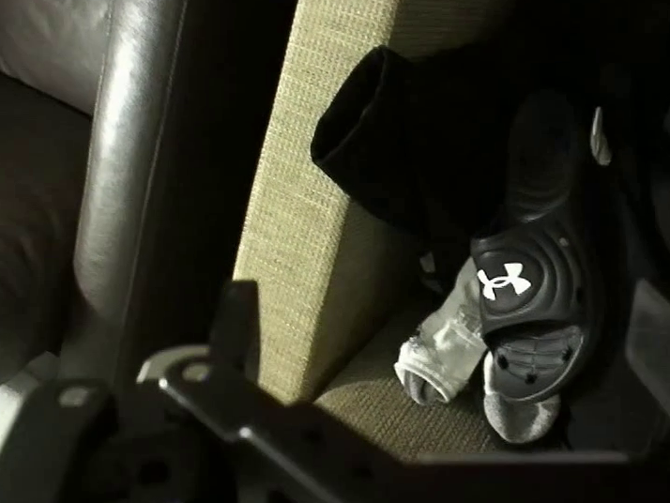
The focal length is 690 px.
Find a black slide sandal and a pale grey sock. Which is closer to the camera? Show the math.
Black slide sandal: pixel (540, 272), depth: about 57.6 cm
Pale grey sock: pixel (441, 353), depth: about 65.4 cm
Comparison: 57.6 < 65.4
Closer to the camera: black slide sandal
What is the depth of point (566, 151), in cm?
61.4
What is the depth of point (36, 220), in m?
0.883
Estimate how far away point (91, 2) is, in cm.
104.6
